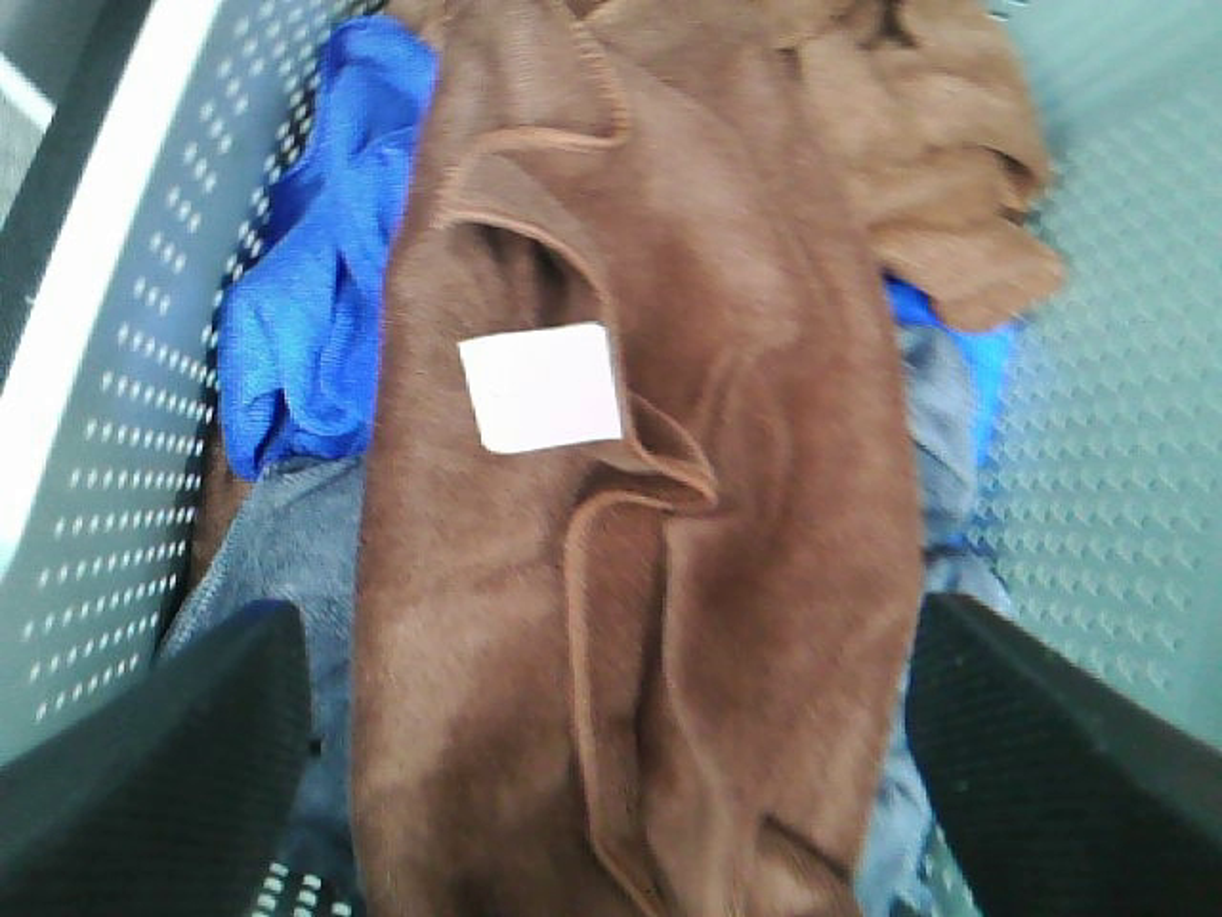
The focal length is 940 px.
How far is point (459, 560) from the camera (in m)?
0.24
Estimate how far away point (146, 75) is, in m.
0.18
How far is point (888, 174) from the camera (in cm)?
29.9
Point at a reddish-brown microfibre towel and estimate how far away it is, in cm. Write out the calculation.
Pixel: (634, 644)
Endpoints: (371, 458), (907, 458)
Size in the image = 907 - 371 = 536 px
Actual size ≈ 15.5 cm
Depth = focal length * actual size / size in the image = 940 * 15.5 / 536 = 27.2 cm
